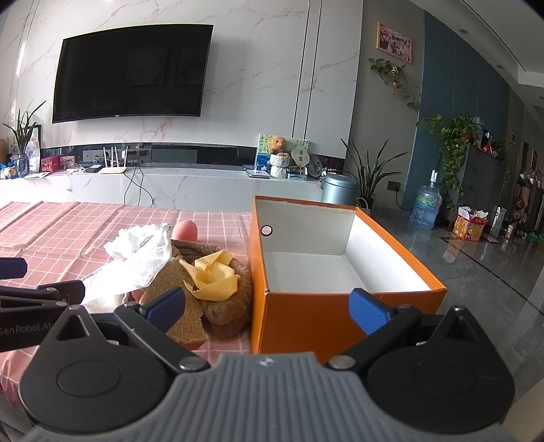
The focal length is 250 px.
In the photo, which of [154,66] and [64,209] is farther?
[154,66]

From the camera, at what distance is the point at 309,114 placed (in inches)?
70.68

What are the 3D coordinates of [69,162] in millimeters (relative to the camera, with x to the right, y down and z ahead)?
(-1608, -533, 1546)

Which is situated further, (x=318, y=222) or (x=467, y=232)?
(x=467, y=232)

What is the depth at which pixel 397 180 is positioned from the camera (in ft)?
7.142

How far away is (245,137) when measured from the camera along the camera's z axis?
178.8 centimetres

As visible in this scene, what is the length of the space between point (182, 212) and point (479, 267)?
208.2 cm

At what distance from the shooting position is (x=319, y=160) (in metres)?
1.950

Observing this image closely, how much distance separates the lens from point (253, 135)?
179.2cm

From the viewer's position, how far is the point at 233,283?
28.9cm

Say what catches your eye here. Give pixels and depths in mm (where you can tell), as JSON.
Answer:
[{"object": "water bottle", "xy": [425, 204]}, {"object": "open orange box", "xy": [340, 271], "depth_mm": 477}, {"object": "grey bin", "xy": [338, 187], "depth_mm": 1578}]

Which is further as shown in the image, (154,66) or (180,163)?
(180,163)

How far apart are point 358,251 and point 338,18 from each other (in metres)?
2.046

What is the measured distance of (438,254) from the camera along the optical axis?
1.635m

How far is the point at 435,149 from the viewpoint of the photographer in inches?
82.04

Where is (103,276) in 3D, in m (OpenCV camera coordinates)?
(-0.216, 0.062, 0.281)

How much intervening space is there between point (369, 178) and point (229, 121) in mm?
1176

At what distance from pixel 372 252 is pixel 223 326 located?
281 millimetres
